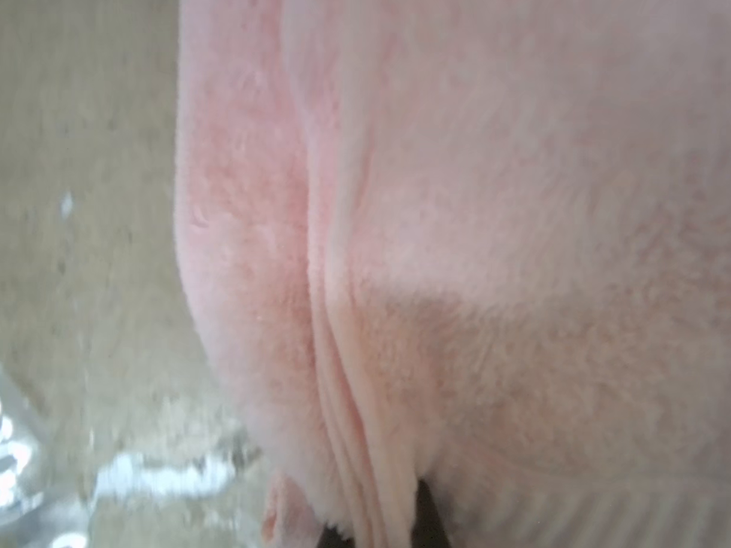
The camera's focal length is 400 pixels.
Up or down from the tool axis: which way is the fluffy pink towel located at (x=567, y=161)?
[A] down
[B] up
B
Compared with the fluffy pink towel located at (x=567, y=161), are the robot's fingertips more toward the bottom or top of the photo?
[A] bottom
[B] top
A
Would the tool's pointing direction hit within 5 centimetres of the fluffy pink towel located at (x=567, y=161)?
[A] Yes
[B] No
B
